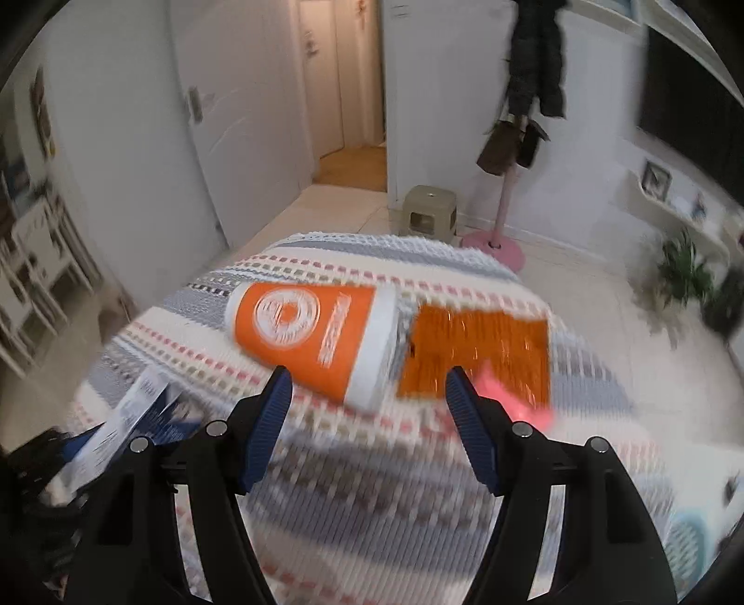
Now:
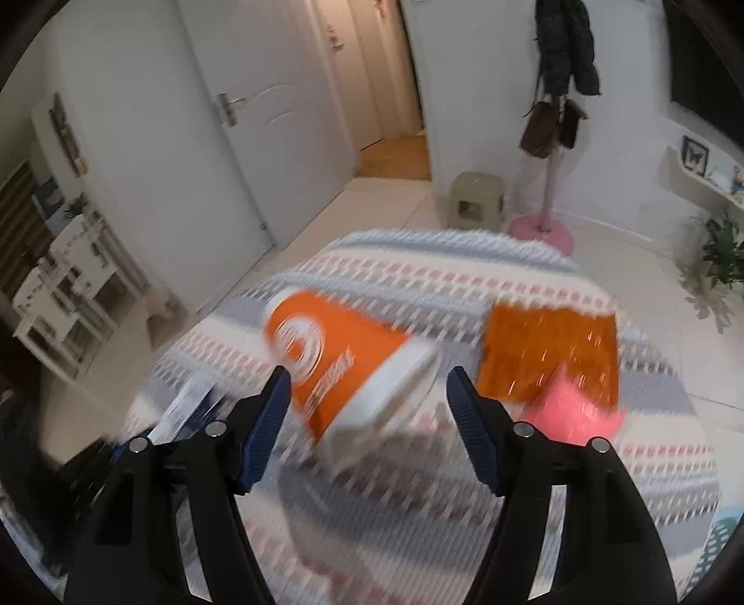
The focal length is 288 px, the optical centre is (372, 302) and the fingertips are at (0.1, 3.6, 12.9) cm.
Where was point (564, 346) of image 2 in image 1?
[493, 347]
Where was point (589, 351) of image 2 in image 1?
[519, 353]
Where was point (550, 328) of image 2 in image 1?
[479, 330]
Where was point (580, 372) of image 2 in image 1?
[509, 372]
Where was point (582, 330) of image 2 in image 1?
[512, 333]
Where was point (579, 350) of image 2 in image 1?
[509, 351]
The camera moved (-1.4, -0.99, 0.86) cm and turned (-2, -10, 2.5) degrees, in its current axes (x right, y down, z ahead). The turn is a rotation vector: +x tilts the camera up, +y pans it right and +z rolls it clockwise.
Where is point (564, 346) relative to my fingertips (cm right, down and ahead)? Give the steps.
Same point in image 1: (493, 347)
Lens distortion: too large to triangulate
Depth: about 16.6 cm
Right of the camera: about 13.5 cm
Down from the camera: about 3.1 cm
From the fingertips = (right, down, depth) - fingertips = (13.5, 3.1, 16.6) - (0.1, 3.6, 12.9) = (13.4, -0.5, 3.7) cm
Between the fingers? no
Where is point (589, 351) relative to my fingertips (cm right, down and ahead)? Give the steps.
Same point in image 1: (519, 353)
Lens distortion: too large to triangulate
Depth: about 15.7 cm
Right of the camera: about 15.3 cm
Down from the camera: about 3.4 cm
From the fingertips = (right, down, depth) - fingertips = (15.3, 3.4, 15.7) - (0.1, 3.6, 12.9) = (15.2, -0.2, 2.8) cm
Between the fingers? no
